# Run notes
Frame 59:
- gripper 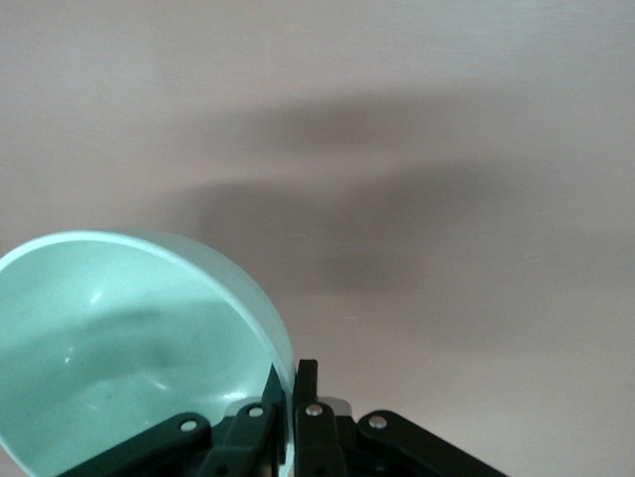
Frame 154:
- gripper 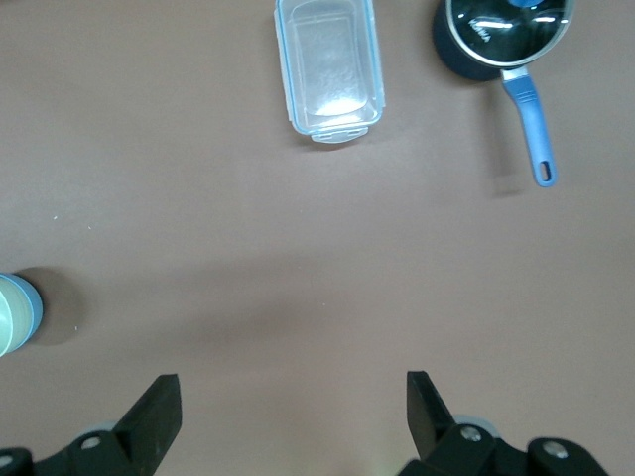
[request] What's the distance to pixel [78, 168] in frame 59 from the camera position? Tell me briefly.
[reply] About 29.4cm.
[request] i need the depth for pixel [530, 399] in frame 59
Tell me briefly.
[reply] 27.4cm or so.
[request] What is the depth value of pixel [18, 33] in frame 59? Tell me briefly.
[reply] 26.0cm or so.
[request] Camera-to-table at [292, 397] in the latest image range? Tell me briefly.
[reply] Looks like 67.0cm.
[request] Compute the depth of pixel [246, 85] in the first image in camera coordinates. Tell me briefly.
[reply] About 23.7cm.
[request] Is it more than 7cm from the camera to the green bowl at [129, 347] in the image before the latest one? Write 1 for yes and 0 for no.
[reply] 1
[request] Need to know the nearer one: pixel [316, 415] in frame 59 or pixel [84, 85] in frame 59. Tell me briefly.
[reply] I'd say pixel [316, 415] in frame 59.
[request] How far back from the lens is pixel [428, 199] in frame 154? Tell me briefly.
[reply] I'd say 63.4cm.
